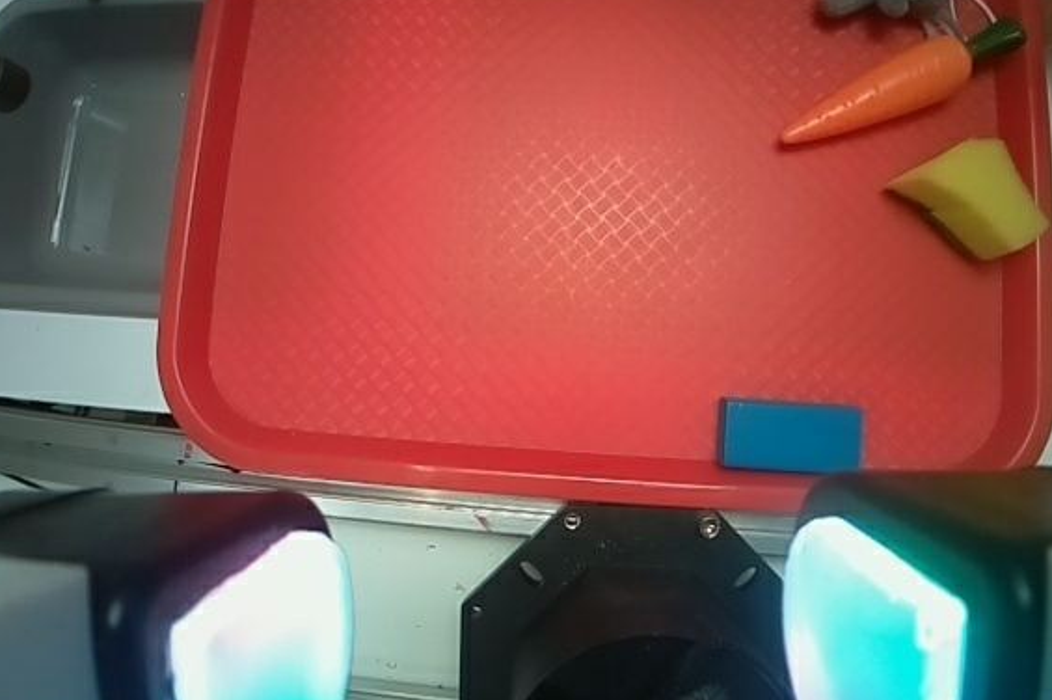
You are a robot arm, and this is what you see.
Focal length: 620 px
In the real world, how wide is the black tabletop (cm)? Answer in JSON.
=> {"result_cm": null}
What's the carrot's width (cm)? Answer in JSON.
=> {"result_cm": 2.5}
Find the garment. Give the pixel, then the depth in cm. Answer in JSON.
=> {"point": null, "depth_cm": null}
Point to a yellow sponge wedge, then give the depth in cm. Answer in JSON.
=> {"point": [976, 200], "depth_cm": 24.9}
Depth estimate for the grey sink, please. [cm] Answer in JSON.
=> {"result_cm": 29.6}
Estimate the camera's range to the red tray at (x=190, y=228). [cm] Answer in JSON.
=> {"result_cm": 27.4}
